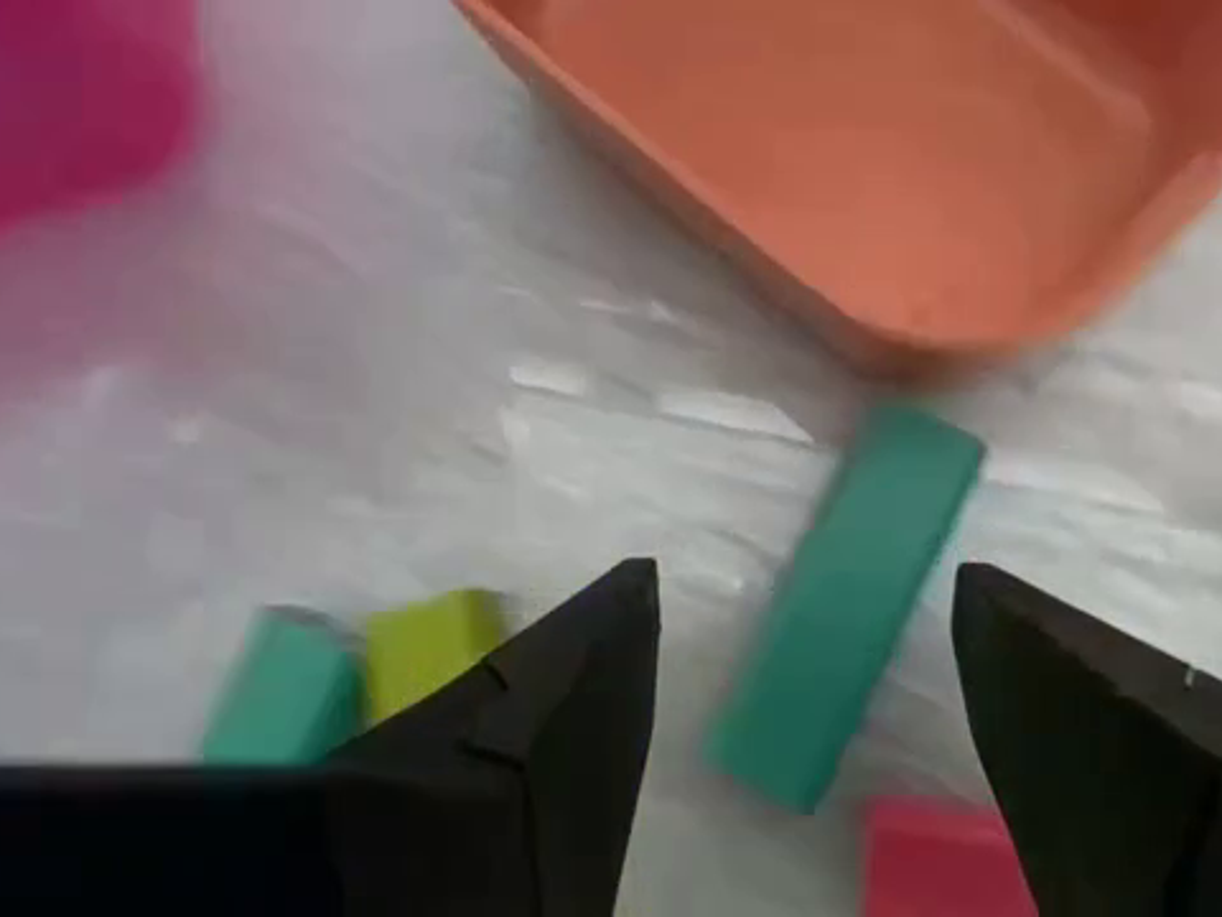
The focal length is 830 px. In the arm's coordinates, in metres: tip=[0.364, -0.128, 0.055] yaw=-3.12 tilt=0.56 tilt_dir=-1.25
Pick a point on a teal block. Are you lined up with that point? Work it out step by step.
Teal block: pixel (882, 523)
Going straight down, the gripper lands at: (835, 603)
Error right in the image ≈ 0.009 m
Error up in the image ≈ 0.016 m
Image right, in the arm's axes = (cos(yaw), sin(yaw)) = (cos(-3.12), sin(-3.12)) = (-1.000, -0.022)
Image up, in the arm's axes = (-sin(yaw), cos(yaw)) = (0.022, -1.000)
Move = error right × image right + error up × image up = 0.009 × (-1.000, -0.022) + 0.016 × (0.022, -1.000) = (-0.009, -0.016) m
New position = tip + move = (0.364, -0.128) + (-0.009, -0.016) = (0.355, -0.144) m
Length of the move = √((-0.009)² + (-0.016)²) = 0.018 m
Lined up (within 0.02 m)? 0.018 < 0.02, so yes
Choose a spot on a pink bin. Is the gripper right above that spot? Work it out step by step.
Pink bin: pixel (57, 77)
Going straight down, the gripper lands at: (835, 603)
Error right in the image ≈ -0.160 m
Error up in the image ≈ 0.109 m
Image right, in the arm's axes = (cos(yaw), sin(yaw)) = (cos(-3.12), sin(-3.12)) = (-1.000, -0.022)
Image up, in the arm's axes = (-sin(yaw), cos(yaw)) = (0.022, -1.000)
Move = error right × image right + error up × image up = -0.160 × (-1.000, -0.022) + 0.109 × (0.022, -1.000) = (0.162, -0.105) m
New position = tip + move = (0.364, -0.128) + (0.162, -0.105) = (0.526, -0.233) m
Length of the move = √(0.162² + (-0.105)²) = 0.193 m
Lined up (within 0.02 m)? 0.193 ≥ 0.02, so no
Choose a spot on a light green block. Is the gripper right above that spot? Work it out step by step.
Light green block: pixel (436, 635)
Going straight down, the gripper lands at: (835, 603)
Error right in the image ≈ -0.079 m
Error up in the image ≈ -0.006 m
Image right, in the arm's axes = (cos(yaw), sin(yaw)) = (cos(-3.12), sin(-3.12)) = (-1.000, -0.022)
Image up, in the arm's axes = (-sin(yaw), cos(yaw)) = (0.022, -1.000)
Move = error right × image right + error up × image up = -0.079 × (-1.000, -0.022) + (-0.006) × (0.022, -1.000) = (0.079, 0.008) m
New position = tip + move = (0.364, -0.128) + (0.079, 0.008) = (0.443, -0.120) m
Length of the move = √(0.079² + 0.008²) = 0.079 m
Lined up (within 0.02 m)? 0.079 ≥ 0.02, so no
